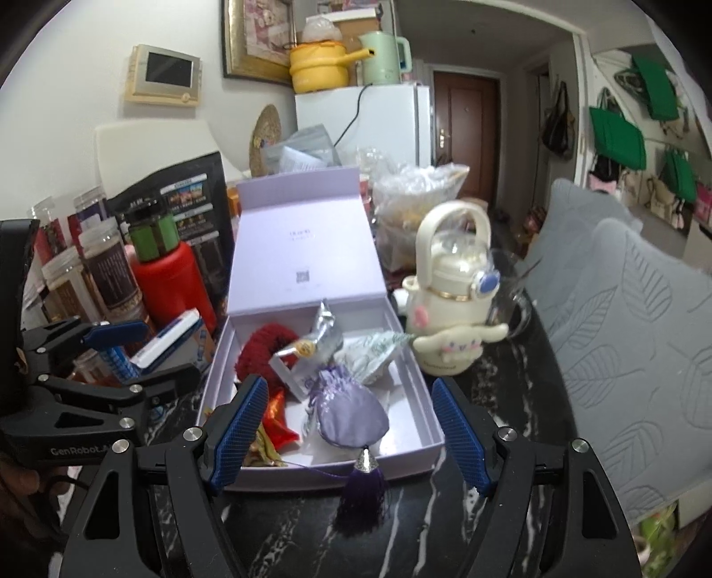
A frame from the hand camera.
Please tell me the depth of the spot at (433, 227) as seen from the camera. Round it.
23cm.
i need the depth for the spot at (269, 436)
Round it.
23cm.
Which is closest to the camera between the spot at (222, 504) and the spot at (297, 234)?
The spot at (222, 504).
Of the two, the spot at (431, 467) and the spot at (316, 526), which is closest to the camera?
The spot at (316, 526).
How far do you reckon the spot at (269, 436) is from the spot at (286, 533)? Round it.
10cm.
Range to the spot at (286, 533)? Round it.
18cm.
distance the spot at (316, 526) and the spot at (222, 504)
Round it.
10cm.
